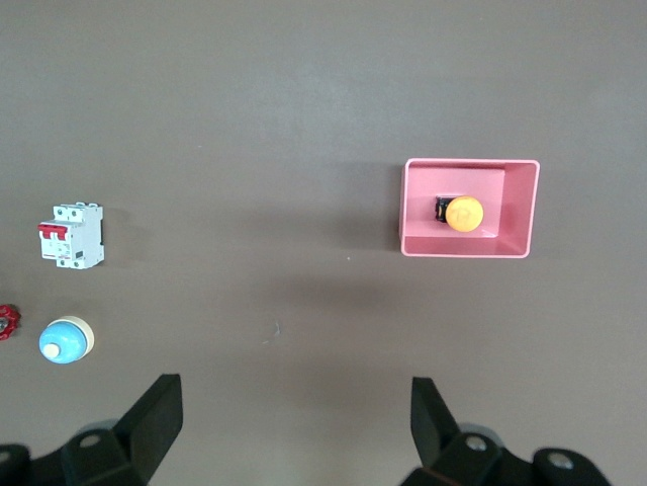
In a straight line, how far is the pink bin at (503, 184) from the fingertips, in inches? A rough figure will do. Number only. 17
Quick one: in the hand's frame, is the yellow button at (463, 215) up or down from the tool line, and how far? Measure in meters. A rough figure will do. up: 0.06
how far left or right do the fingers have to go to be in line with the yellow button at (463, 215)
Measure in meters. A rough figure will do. right: 0.16
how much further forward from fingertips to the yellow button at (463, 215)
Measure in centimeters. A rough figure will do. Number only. 26
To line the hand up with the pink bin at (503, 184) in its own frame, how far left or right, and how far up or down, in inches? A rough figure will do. right: 9 and up: 4
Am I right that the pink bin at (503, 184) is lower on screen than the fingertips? no
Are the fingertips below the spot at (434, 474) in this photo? no
